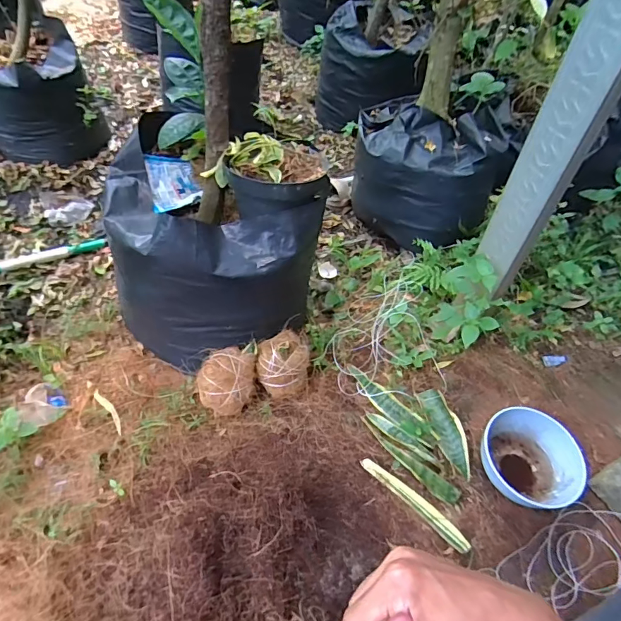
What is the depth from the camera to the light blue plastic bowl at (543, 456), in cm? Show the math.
Opposite edges: (480, 460), (586, 460)
True span across the view: about 16.4 cm
Span in pixels = 586 - 480 = 106 px
Focal length: about 430 px
Distance from the camera = focal length * true span / span in pixels = 430 * 16.4 / 106 = 66.5 cm
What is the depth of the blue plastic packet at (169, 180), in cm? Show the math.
Opposite edges: (150, 188), (202, 189)
True span across the view: about 8.7 cm
Span in pixels = sqrt((202 - 150)^2 + (189 - 188)^2) = 52 px
Distance from the camera = focal length * true span / span in pixels = 430 * 8.7 / 52 = 71.9 cm
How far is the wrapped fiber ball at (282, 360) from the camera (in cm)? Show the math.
Opposite edges: (283, 330), (283, 399)
True span across the view: about 11.5 cm
Span in pixels = 399 - 330 = 69 px
Distance from the camera = focal length * true span / span in pixels = 430 * 11.5 / 69 = 71.7 cm
